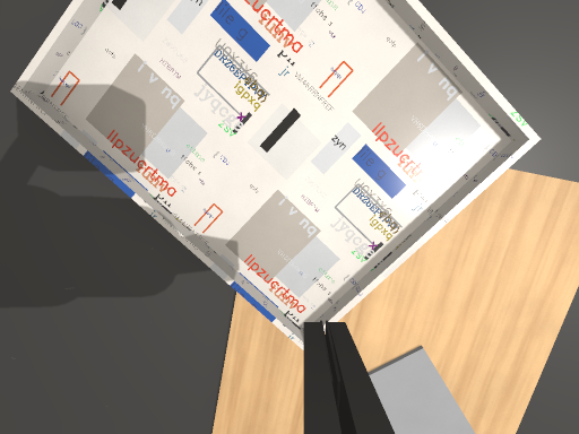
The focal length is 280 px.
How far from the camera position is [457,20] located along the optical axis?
0.159m

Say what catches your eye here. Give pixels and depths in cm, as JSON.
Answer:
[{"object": "tray", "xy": [279, 133], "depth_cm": 16.9}, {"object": "tile", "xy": [417, 397], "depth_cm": 19.9}]

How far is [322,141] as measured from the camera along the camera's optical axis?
0.169 meters

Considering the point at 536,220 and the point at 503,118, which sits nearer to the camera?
the point at 503,118

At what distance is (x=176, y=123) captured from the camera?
0.558 ft

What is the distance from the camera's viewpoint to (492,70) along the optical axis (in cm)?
16.3

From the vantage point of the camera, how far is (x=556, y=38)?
0.522ft

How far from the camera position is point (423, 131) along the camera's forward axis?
0.166 metres

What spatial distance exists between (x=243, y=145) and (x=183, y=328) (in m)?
0.136

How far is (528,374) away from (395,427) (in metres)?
0.100

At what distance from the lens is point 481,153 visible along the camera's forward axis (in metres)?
0.167

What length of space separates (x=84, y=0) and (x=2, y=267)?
0.183 meters

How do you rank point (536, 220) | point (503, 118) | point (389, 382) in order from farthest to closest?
1. point (389, 382)
2. point (536, 220)
3. point (503, 118)

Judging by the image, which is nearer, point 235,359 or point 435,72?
point 435,72

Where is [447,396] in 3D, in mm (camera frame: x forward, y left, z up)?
(198, -111, -126)

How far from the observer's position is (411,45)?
0.157 meters

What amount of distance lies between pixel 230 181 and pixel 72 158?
4.10 inches

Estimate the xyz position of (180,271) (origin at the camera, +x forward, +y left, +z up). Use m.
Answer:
(0.194, 0.075, -0.038)
